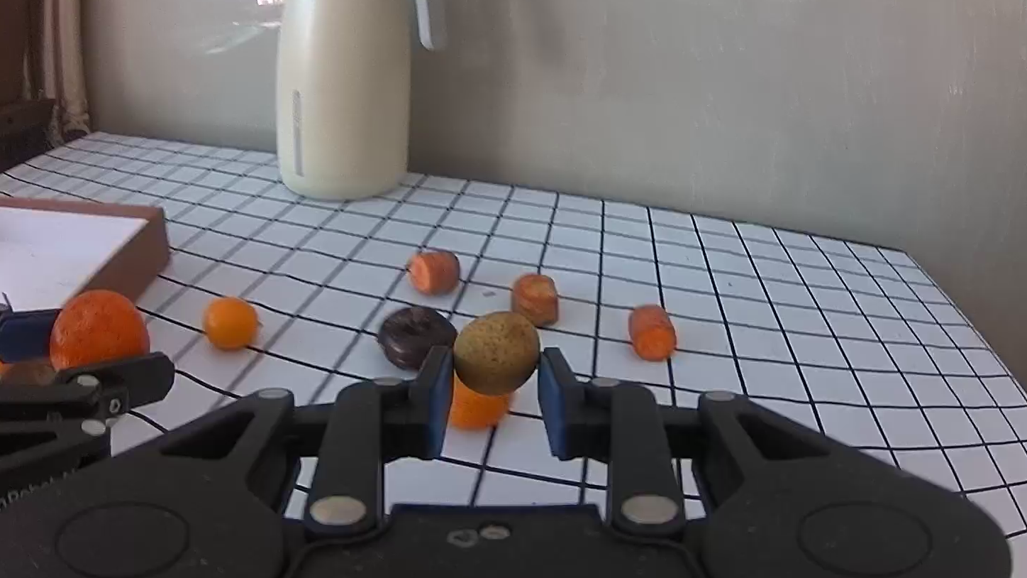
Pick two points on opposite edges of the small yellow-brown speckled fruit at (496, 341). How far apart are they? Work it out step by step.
Real span ≈ 2.3 cm
Opposite edges: (496, 312), (496, 395)
Apparent span = 395 − 312 = 83 px
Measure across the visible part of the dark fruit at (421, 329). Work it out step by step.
Real span ≈ 3.9 cm
Opposite edges: (384, 355), (442, 315)
Apparent span = √((442 − 384)² + (355 − 315)²) = 70 px
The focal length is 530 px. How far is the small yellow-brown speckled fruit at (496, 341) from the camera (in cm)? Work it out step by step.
Depth = focal length × real span / apparent span = 530 × 2.3 / 83 = 14.7 cm
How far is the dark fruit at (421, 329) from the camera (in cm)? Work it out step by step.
Depth = focal length × real span / apparent span = 530 × 3.9 / 70 = 29.5 cm
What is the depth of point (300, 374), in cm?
27.4
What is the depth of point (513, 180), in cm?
59.1
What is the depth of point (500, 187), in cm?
55.3
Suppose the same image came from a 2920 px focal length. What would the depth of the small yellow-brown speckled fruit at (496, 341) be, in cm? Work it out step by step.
Depth = focal length × real span / apparent span = 2920 × 2.3 / 83 = 80.9 cm
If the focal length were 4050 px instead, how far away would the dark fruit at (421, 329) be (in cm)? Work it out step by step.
Depth = focal length × real span / apparent span = 4050 × 3.9 / 70 = 225.6 cm
